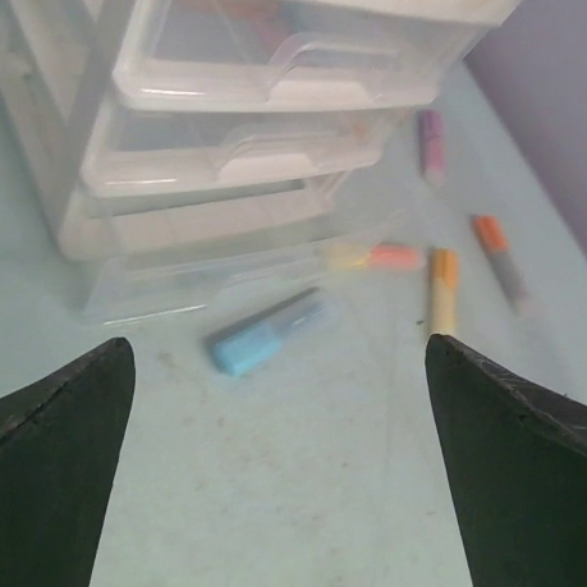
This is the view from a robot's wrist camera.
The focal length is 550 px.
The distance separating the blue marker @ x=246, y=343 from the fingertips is 20.9 centimeters.
